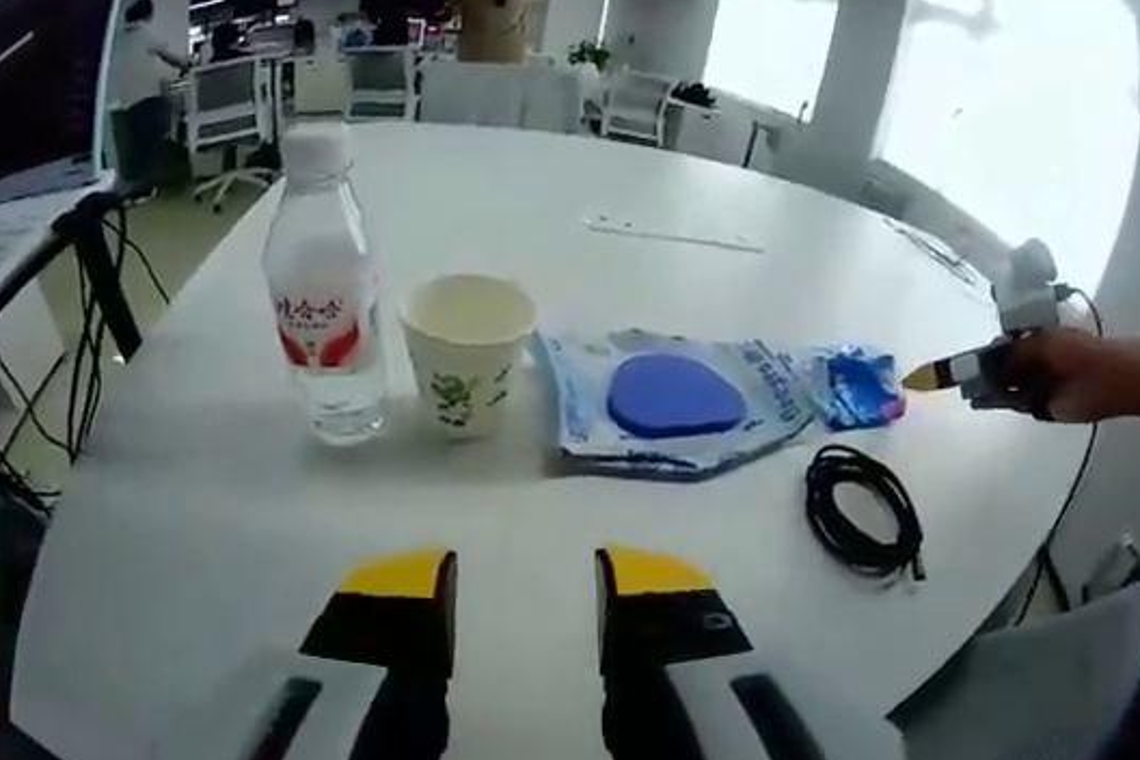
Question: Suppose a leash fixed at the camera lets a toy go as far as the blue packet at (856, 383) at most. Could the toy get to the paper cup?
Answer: yes

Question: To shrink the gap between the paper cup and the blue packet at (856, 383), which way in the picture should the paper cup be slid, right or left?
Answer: right

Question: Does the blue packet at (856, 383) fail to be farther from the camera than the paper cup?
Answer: no

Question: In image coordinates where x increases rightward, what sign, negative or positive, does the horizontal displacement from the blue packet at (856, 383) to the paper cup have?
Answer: negative

